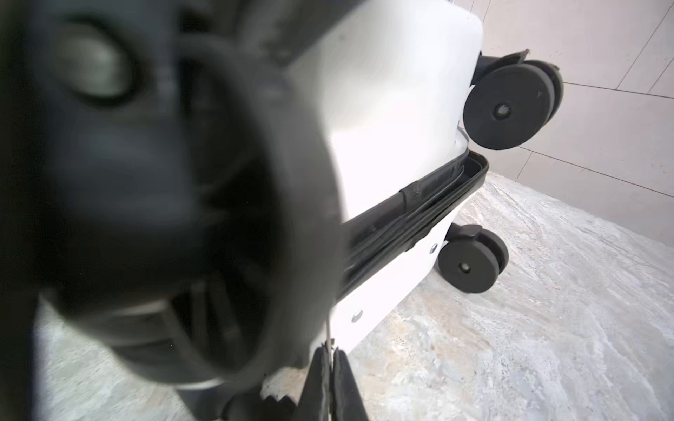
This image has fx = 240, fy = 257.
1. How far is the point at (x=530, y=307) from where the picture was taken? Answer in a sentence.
From the viewpoint of this photo, the point at (x=530, y=307) is 0.256 m away.
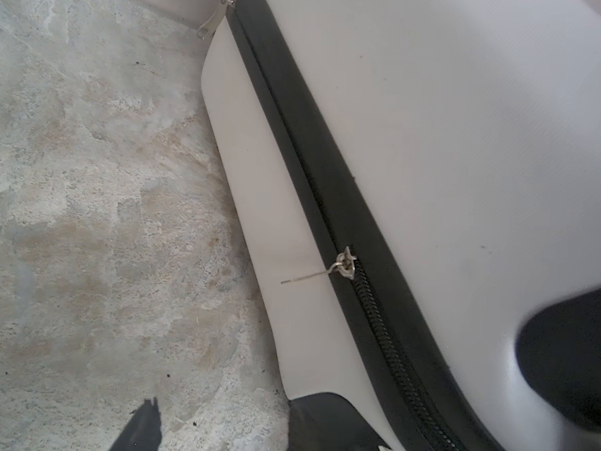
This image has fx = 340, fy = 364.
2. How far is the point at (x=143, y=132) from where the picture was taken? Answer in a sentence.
From the viewpoint of this photo, the point at (x=143, y=132) is 0.274 m away.
